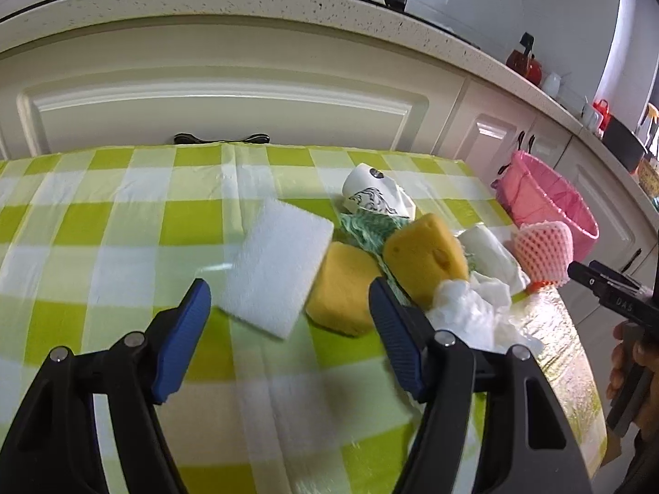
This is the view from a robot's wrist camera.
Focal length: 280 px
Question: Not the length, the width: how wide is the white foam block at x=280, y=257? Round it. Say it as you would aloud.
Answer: two inches

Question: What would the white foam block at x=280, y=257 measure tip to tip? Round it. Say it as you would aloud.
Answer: three inches

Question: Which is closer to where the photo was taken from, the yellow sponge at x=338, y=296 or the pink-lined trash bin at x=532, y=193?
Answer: the yellow sponge

